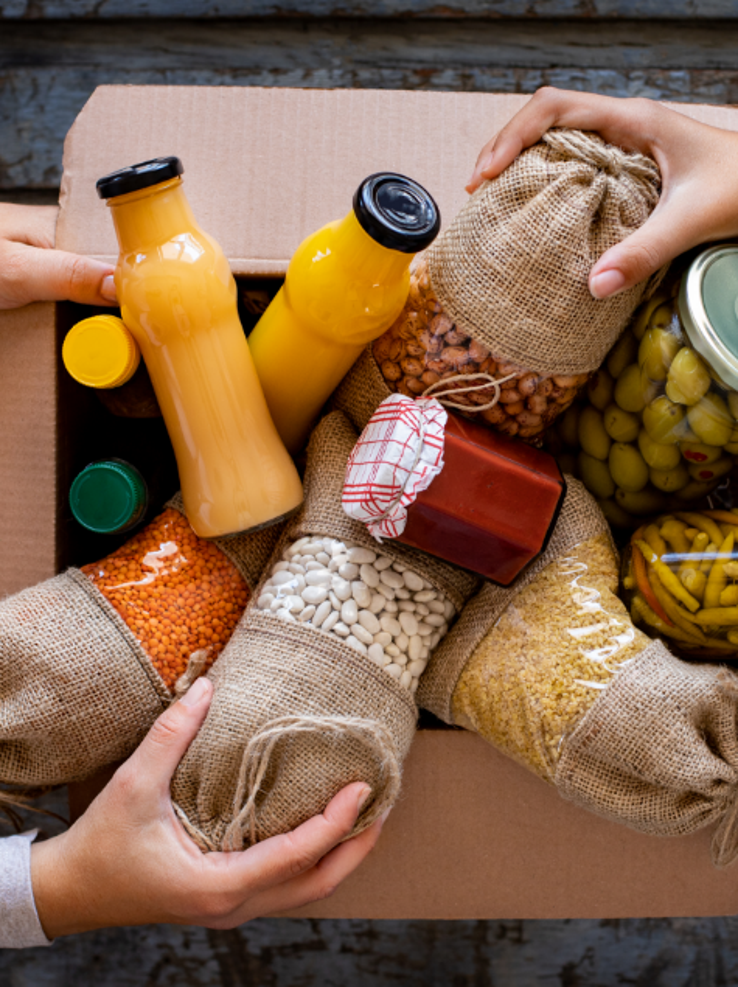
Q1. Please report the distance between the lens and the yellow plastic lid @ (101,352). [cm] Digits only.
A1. 58.1

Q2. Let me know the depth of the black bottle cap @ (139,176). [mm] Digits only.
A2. 532

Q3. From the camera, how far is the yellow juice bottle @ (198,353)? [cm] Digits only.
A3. 58.3

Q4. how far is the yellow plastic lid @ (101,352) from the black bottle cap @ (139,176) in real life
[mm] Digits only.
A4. 95

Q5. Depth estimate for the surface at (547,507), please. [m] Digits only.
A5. 0.584

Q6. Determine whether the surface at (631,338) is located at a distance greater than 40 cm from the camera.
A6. Yes.

